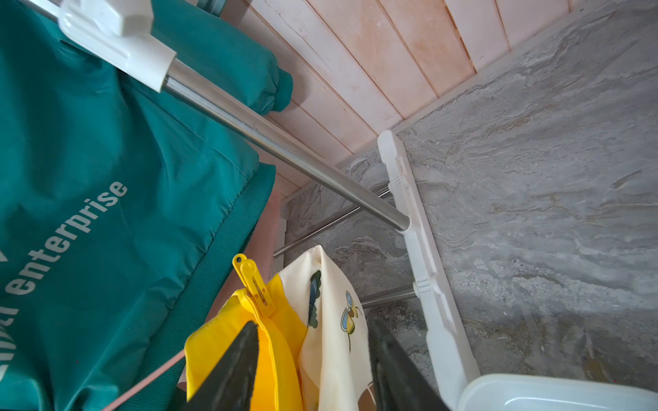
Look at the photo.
Question: Need to know if the spot at pixel (249, 134) is further from the camera than the spot at pixel (354, 43). (yes/no)
Answer: No.

Question: Where along the depth axis is the spot at pixel (422, 362), counting from the camera? Report lengths in centimeters. A rough figure will do.
Answer: 30 cm.

Question: Straight-line distance, the spot at pixel (354, 43) to the spot at pixel (265, 73)? Report lengths in centimeters. A rough figure will do.
Answer: 16 cm.

Question: Please identify which of the spot at pixel (120, 193) and the spot at pixel (265, 73) is nearest the camera.
Answer: The spot at pixel (120, 193).

Question: distance from the spot at pixel (422, 362) to the spot at pixel (249, 134)? Report lengths in centimeters. A rough figure will do.
Answer: 33 cm.

